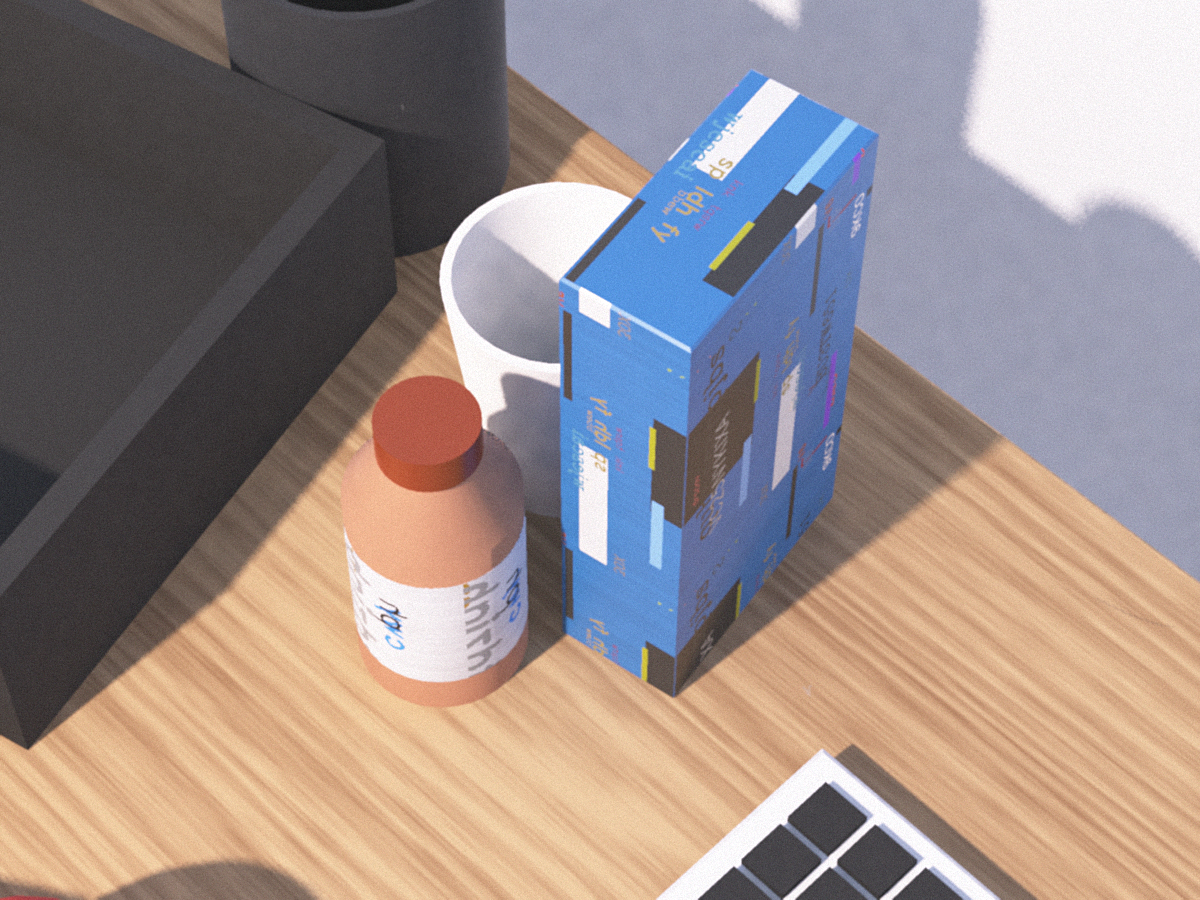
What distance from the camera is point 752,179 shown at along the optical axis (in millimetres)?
733

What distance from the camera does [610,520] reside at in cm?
78.6

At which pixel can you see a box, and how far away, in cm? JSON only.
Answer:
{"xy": [708, 376], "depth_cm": 72.1}

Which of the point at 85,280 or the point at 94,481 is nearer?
the point at 94,481

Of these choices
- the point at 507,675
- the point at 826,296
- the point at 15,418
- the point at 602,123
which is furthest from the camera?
the point at 602,123

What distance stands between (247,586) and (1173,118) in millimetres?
467

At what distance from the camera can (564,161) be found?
96.2 cm

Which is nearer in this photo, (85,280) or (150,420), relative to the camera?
(150,420)

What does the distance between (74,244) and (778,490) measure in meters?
0.264

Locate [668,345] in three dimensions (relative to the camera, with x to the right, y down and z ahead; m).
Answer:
(0.017, -0.026, 0.704)

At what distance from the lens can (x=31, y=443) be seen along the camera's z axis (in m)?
0.889

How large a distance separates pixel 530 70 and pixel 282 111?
0.629 m

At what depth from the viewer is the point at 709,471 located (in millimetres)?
761

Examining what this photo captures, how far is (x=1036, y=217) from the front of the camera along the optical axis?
1.241 m

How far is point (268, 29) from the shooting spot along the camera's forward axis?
0.859 meters

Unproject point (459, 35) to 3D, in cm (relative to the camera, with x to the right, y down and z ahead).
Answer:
(-4.3, -12.8, 86.9)

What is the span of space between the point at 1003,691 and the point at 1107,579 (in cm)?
5.3

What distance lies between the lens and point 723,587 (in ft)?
2.714
